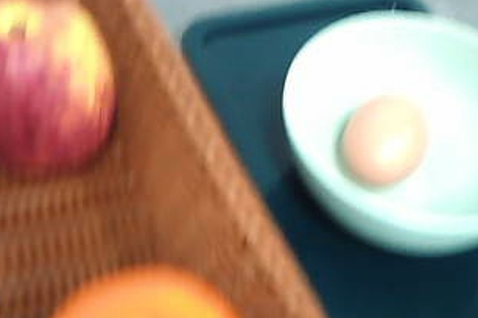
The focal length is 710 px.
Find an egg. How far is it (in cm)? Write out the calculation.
Pixel: (385, 139)
Edges: (341, 141), (427, 141)
Apparent size = 427 − 341 = 86 px
Real size ≈ 4.6 cm
Distance = focal length × real size / apparent size = 710 × 4.6 / 86 = 38.0 cm
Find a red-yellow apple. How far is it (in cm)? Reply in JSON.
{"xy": [24, 58], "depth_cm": 28.8}
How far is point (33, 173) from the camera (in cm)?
34.0
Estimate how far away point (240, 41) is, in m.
0.429
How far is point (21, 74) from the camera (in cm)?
28.8
